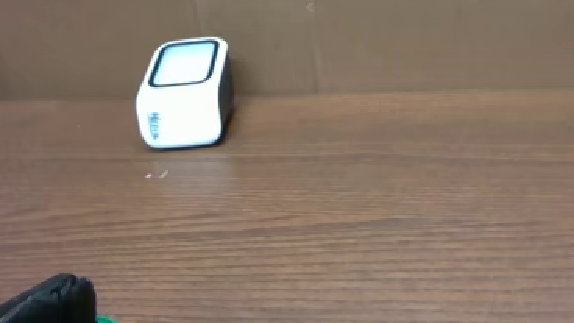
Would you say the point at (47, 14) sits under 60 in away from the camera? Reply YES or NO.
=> YES
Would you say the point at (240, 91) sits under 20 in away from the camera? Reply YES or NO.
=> NO
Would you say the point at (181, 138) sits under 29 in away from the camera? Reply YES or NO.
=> YES
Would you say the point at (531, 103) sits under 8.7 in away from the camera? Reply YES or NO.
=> NO
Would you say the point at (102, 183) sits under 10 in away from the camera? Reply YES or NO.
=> NO
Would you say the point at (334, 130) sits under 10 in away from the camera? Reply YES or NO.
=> NO
